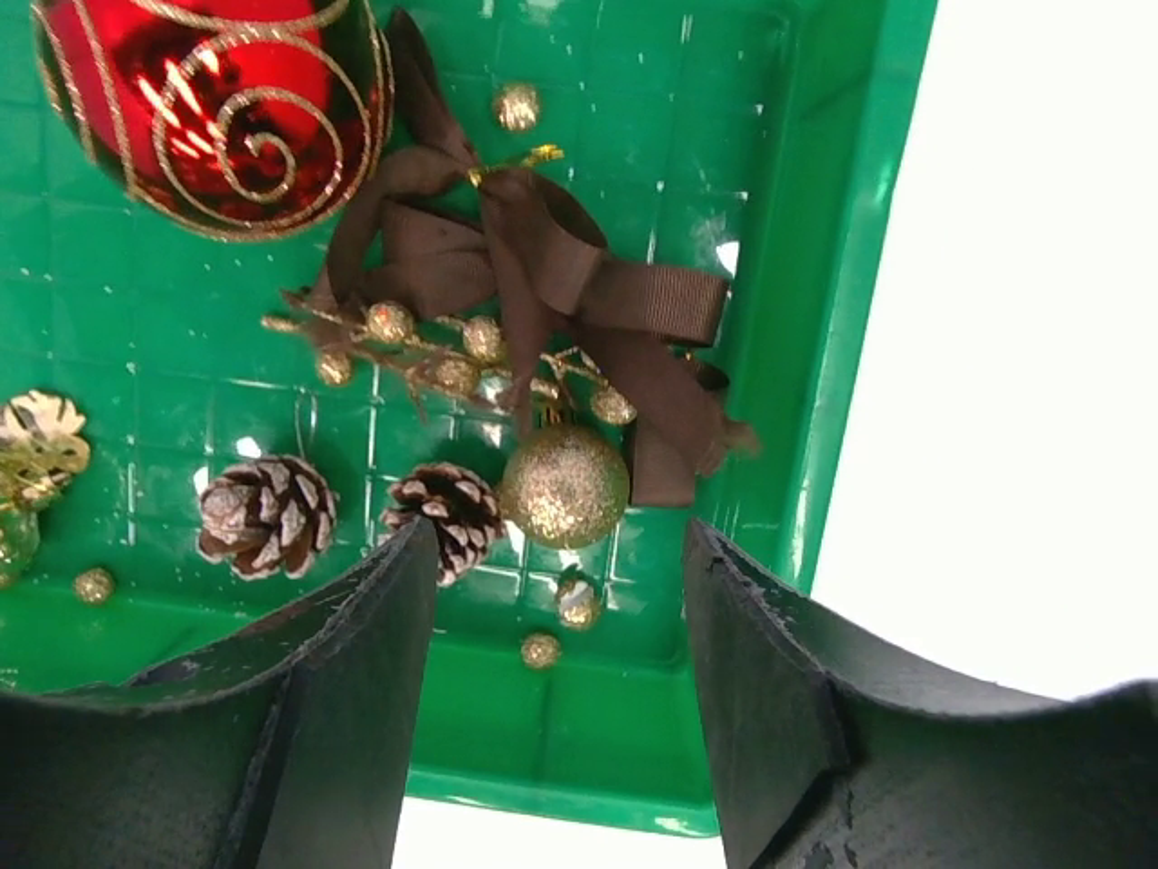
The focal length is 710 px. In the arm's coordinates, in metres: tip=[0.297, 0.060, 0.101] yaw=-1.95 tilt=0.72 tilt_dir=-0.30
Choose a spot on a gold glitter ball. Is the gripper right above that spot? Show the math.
Gold glitter ball: pixel (565, 489)
Spot straight below the gripper: (576, 482)
Error right in the image ≈ -0.003 m
Error up in the image ≈ -0.002 m
Image right, in the arm's axes = (cos(yaw), sin(yaw)) = (cos(-1.95), sin(-1.95)) = (-0.370, -0.929)
Image up, in the arm's axes = (-sin(yaw), cos(yaw)) = (0.929, -0.370)
Move = error right × image right + error up × image up = -0.003 × (-0.370, -0.929) + (-0.002) × (0.929, -0.370) = (-0.001, 0.004) m
Target = tip + move = (0.297, 0.060) + (-0.001, 0.004) = (0.296, 0.064) m
Distance to move = √((-0.001)² + 0.004²) = 0.004 m
Lined up (within 0.02 m)? 0.004 < 0.02, so yes
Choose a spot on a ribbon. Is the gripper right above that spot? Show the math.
Ribbon: pixel (536, 252)
Spot straight below the gripper: (576, 482)
Error right in the image ≈ -0.011 m
Error up in the image ≈ 0.062 m
Image right, in the arm's axes = (cos(yaw), sin(yaw)) = (cos(-1.95), sin(-1.95)) = (-0.370, -0.929)
Image up, in the arm's axes = (-sin(yaw), cos(yaw)) = (0.929, -0.370)
Move = error right × image right + error up × image up = -0.011 × (-0.370, -0.929) + 0.062 × (0.929, -0.370) = (0.062, -0.013) m
Target = tip + move = (0.297, 0.060) + (0.062, -0.013) = (0.359, 0.047) m
Distance to move = √(0.062² + (-0.013)²) = 0.063 m
Lined up (within 0.02 m)? 0.063 ≥ 0.02, so no
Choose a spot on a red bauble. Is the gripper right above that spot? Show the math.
Red bauble: pixel (236, 113)
Spot straight below the gripper: (576, 482)
Error right in the image ≈ -0.073 m
Error up in the image ≈ 0.089 m
Image right, in the arm's axes = (cos(yaw), sin(yaw)) = (cos(-1.95), sin(-1.95)) = (-0.370, -0.929)
Image up, in the arm's axes = (-sin(yaw), cos(yaw)) = (0.929, -0.370)
Move = error right × image right + error up × image up = -0.073 × (-0.370, -0.929) + 0.089 × (0.929, -0.370) = (0.110, 0.035) m
Target = tip + move = (0.297, 0.060) + (0.110, 0.035) = (0.407, 0.095) m
Distance to move = √(0.110² + 0.035²) = 0.115 m
Lined up (within 0.02 m)? 0.115 ≥ 0.02, so no
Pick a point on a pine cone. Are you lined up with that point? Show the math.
Pine cone: pixel (272, 507)
Spot straight below the gripper: (576, 482)
Error right in the image ≈ -0.089 m
Error up in the image ≈ -0.010 m
Image right, in the arm's axes = (cos(yaw), sin(yaw)) = (cos(-1.95), sin(-1.95)) = (-0.370, -0.929)
Image up, in the arm's axes = (-sin(yaw), cos(yaw)) = (0.929, -0.370)
Move = error right × image right + error up × image up = -0.089 × (-0.370, -0.929) + (-0.010) × (0.929, -0.370) = (0.024, 0.086) m
Target = tip + move = (0.297, 0.060) + (0.024, 0.086) = (0.321, 0.146) m
Distance to move = √(0.024² + 0.086²) = 0.089 m
Lined up (within 0.02 m)? 0.089 ≥ 0.02, so no
